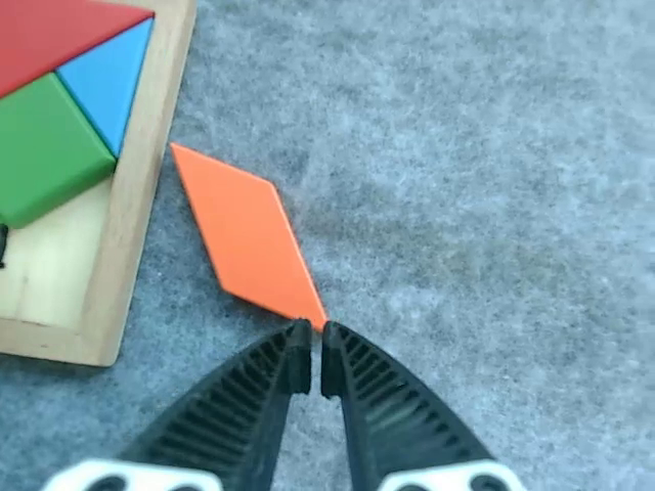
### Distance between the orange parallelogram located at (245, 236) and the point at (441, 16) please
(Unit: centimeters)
10.9 cm

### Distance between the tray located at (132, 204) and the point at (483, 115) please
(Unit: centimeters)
11.9 cm

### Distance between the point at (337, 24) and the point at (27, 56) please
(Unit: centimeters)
10.0 cm

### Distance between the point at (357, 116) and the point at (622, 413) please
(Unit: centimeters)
12.8 cm

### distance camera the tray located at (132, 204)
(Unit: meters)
0.138 m

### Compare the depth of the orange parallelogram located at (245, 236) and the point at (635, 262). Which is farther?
the point at (635, 262)

